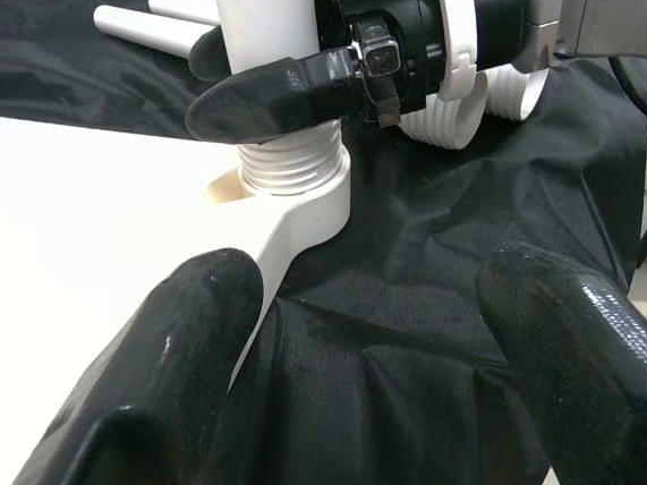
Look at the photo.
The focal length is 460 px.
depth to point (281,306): 20.0 cm
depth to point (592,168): 24.3 cm
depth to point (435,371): 17.3 cm
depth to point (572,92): 29.4 cm
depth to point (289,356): 18.3 cm
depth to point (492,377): 16.8 cm
